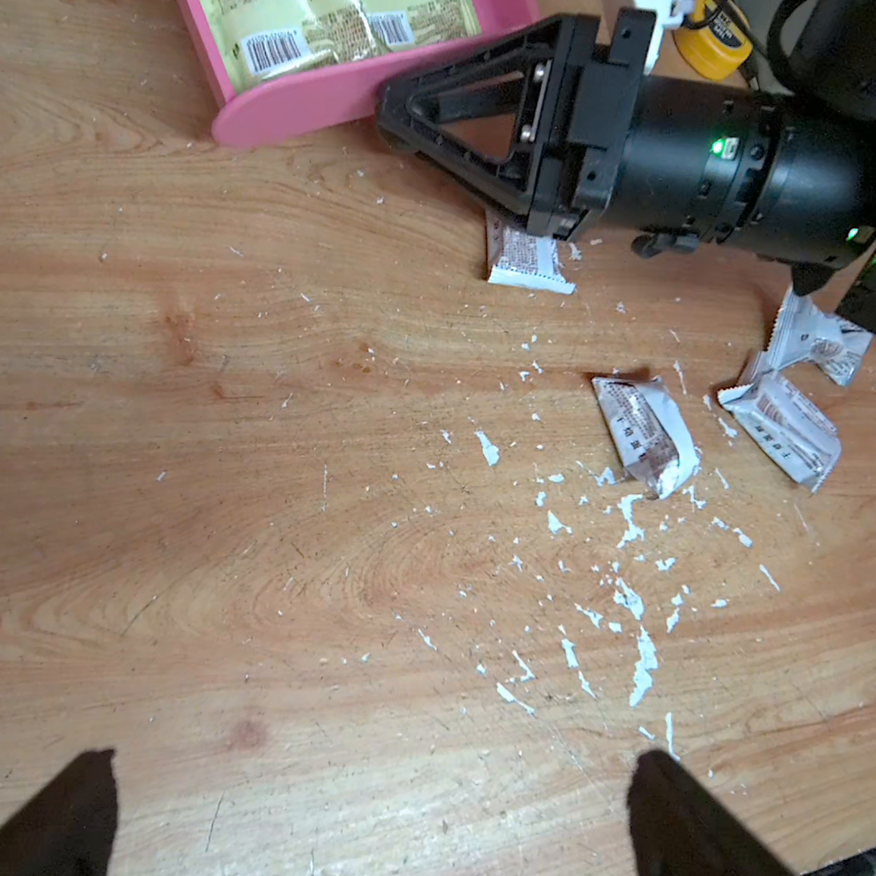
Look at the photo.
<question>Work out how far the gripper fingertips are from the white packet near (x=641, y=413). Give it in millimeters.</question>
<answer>It's 284 millimetres.</answer>
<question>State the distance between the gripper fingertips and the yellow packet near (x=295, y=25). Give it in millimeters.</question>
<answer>The fingertips are 291 millimetres from the yellow packet near (x=295, y=25).</answer>
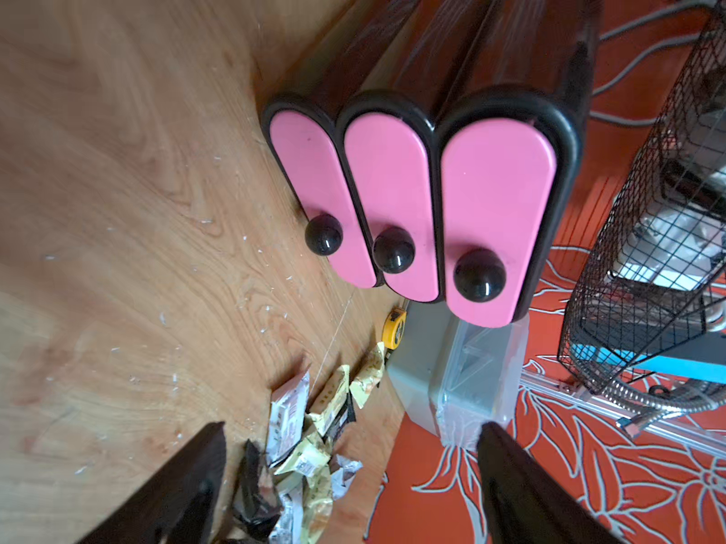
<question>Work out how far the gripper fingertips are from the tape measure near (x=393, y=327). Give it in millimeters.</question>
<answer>It's 428 millimetres.</answer>
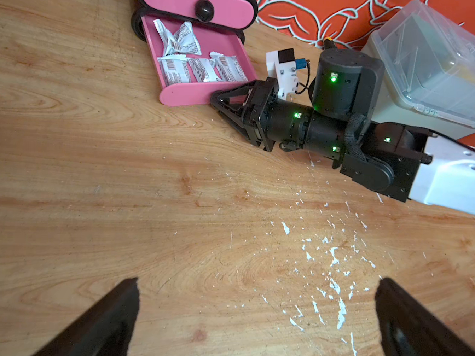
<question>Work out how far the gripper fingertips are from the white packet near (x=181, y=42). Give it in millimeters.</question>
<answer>It's 399 millimetres.</answer>
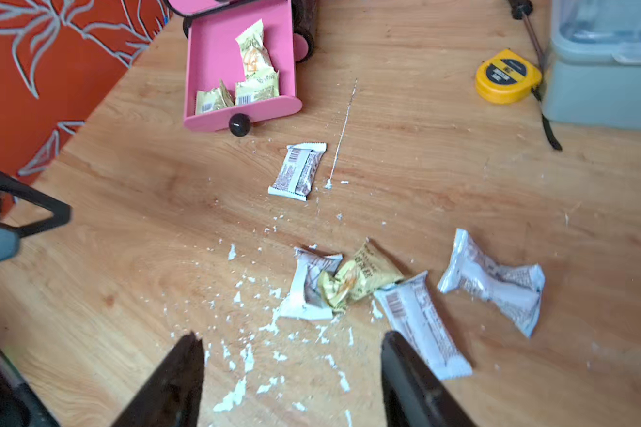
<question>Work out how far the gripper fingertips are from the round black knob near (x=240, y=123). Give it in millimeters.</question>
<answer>It's 378 millimetres.</answer>
